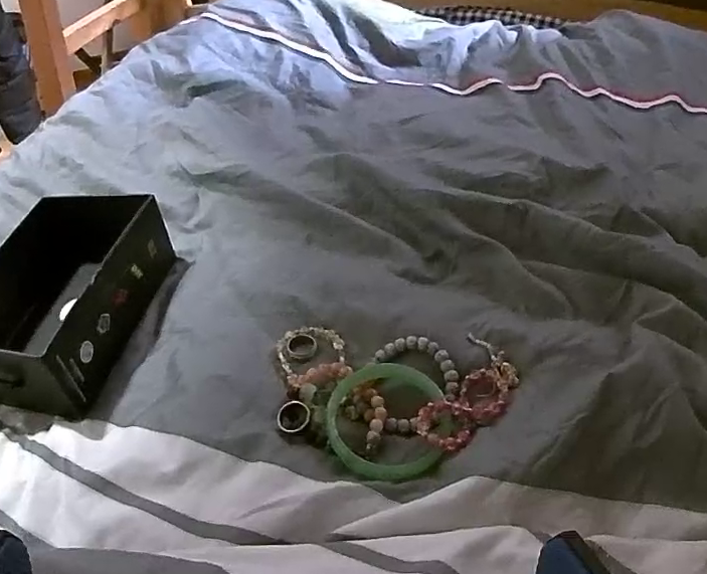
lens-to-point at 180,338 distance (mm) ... 434
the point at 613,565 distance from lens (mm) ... 251
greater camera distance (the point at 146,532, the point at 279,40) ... point at 279,40
